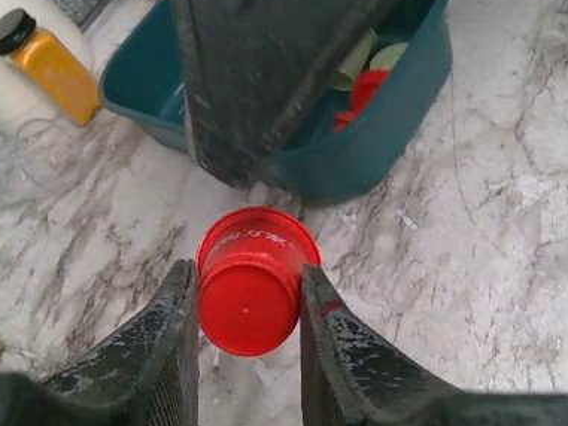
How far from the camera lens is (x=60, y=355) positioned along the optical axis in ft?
1.276

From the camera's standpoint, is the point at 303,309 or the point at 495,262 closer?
the point at 303,309

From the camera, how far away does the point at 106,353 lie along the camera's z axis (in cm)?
8.9

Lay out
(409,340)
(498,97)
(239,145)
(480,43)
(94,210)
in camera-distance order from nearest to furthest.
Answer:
(239,145) → (409,340) → (498,97) → (480,43) → (94,210)

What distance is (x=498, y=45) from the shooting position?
0.369m

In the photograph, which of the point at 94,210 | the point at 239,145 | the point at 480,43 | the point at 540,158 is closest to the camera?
the point at 239,145

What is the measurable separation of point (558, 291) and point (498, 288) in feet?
0.086

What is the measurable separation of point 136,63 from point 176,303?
380 mm

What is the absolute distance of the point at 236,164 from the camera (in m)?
0.122

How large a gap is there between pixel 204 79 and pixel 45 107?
1.573ft

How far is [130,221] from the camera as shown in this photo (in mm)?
432

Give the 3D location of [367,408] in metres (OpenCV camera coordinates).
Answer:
(0.009, 0.021, 0.063)

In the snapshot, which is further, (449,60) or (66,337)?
(66,337)

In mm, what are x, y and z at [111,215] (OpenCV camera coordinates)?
(-133, 2, 445)

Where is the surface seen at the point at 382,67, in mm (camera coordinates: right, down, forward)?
(66, -97, 392)

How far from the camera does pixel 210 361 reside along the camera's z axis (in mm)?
334

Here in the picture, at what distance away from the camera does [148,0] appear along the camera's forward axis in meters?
0.613

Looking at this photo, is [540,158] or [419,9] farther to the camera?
[419,9]

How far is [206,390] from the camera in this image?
0.325 metres

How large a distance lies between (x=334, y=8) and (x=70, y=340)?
0.343 m

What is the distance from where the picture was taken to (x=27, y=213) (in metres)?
0.496

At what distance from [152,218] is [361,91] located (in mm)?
177

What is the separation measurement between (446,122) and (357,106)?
55 mm
